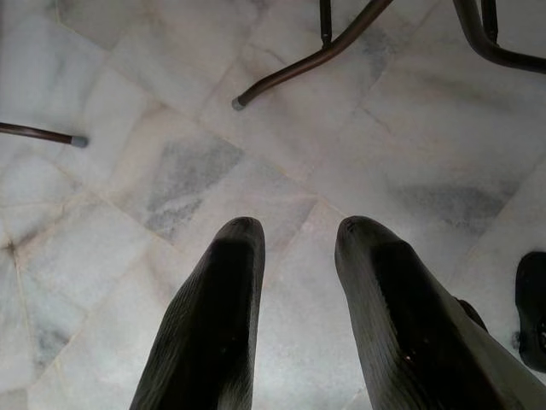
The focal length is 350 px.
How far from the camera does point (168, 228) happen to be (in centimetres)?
75.2

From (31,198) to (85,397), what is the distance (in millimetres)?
481

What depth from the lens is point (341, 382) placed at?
64.2 centimetres

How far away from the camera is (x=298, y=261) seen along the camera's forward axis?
68.3 centimetres

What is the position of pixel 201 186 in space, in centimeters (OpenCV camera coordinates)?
(-15.7, -3.8, 74.5)

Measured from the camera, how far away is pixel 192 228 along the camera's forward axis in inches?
29.11

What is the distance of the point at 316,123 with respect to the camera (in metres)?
0.71

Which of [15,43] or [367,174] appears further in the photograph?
[15,43]

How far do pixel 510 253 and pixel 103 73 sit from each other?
967 millimetres

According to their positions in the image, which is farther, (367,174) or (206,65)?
(206,65)

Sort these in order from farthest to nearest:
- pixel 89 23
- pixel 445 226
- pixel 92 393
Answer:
pixel 89 23, pixel 92 393, pixel 445 226

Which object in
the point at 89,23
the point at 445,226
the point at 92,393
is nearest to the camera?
the point at 445,226

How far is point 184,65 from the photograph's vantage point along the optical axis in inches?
31.88

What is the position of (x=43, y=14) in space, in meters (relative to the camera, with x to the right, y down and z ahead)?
(-0.599, -0.493, 0.897)

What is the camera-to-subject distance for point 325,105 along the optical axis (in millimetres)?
707

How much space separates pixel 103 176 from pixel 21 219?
0.24m

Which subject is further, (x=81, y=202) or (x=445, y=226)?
(x=81, y=202)

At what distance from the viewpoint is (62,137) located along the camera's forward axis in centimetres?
79.8

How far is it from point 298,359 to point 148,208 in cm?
44.4

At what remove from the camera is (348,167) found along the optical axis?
0.68m

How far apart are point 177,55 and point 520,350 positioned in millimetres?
922

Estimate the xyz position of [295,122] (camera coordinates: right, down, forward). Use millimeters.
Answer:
(42, -169, 716)

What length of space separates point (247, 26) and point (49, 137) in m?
0.52
